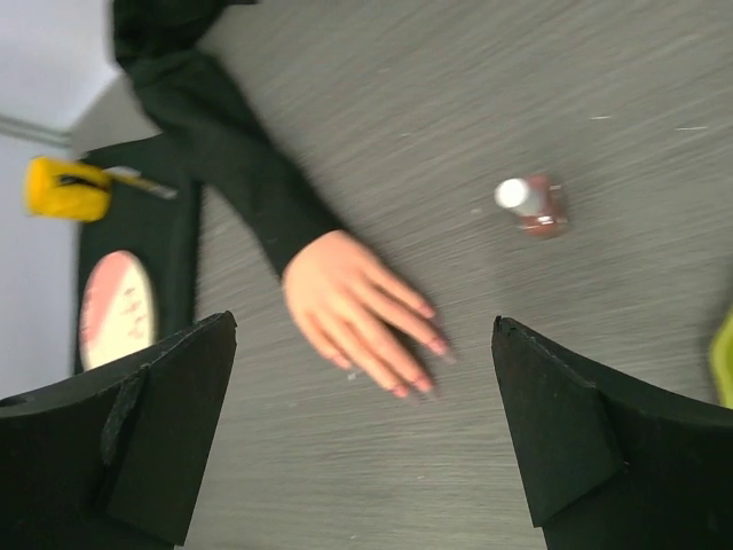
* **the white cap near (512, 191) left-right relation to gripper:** right
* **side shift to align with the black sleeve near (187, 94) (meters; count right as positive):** -0.190
